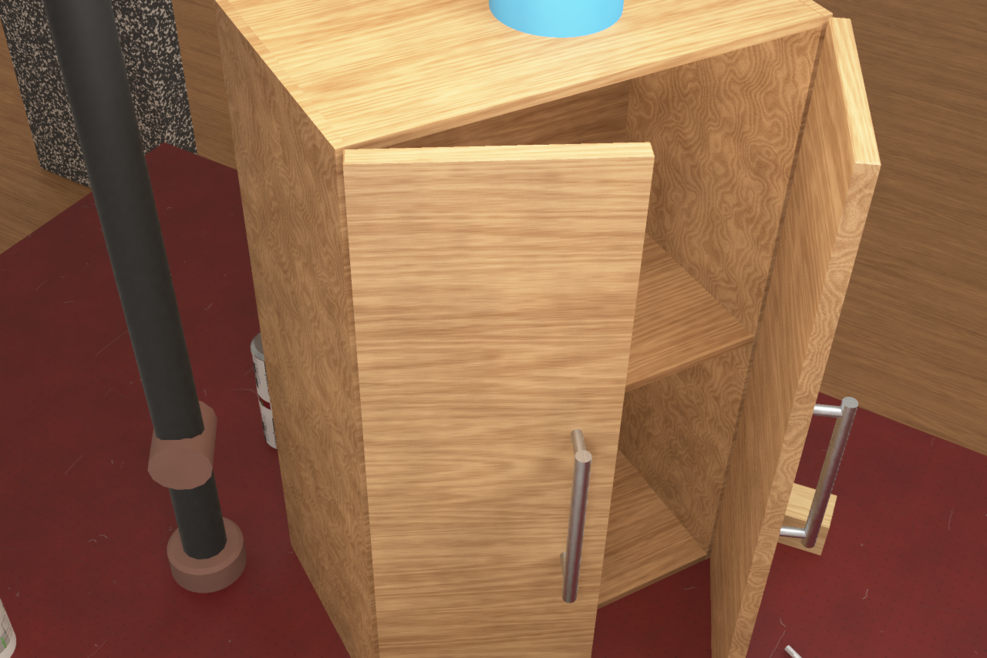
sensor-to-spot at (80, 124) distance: 81.5 cm
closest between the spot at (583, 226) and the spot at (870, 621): the spot at (583, 226)
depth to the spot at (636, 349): 97.0 cm
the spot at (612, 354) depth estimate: 77.0 cm
